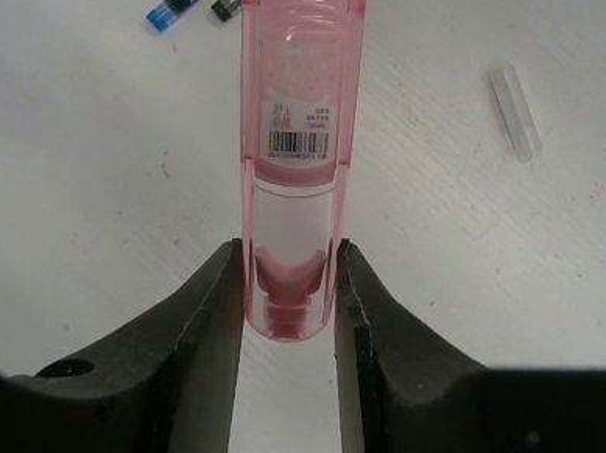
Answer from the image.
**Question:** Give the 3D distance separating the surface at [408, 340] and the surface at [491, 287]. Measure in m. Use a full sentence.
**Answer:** Measured in 3D, the distance from the surface at [408, 340] to the surface at [491, 287] is 0.207 meters.

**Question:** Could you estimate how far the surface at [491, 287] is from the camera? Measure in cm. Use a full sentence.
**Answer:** From the lens, the surface at [491, 287] is about 28.2 centimeters away.

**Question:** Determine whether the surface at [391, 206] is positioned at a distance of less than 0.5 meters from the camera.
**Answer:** Yes.

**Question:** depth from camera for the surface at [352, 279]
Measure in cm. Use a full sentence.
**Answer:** The camera sees the surface at [352, 279] at a depth of 11.8 centimeters.

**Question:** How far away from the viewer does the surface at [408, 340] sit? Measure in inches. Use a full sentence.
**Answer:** The range from the camera to the surface at [408, 340] is 3.5 inches.

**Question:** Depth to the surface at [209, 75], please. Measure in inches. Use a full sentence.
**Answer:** From the viewpoint of this photo, the surface at [209, 75] is 11.0 inches away.

